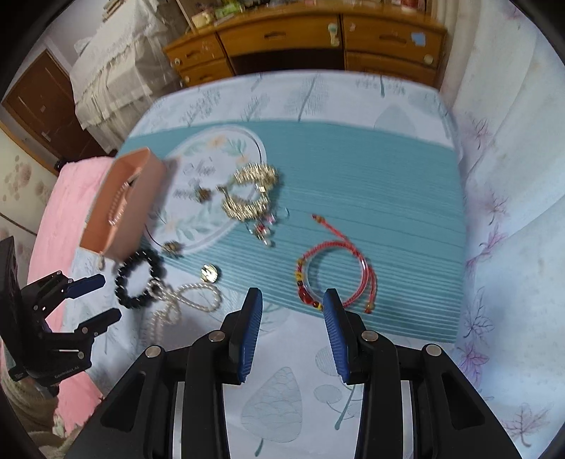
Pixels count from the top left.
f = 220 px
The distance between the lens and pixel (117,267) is 0.260 m.
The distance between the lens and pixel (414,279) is 0.179 m.
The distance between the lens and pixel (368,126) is 0.245 m.
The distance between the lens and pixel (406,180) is 0.211 m.
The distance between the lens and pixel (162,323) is 0.215 m.
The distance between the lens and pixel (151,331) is 0.214 m.
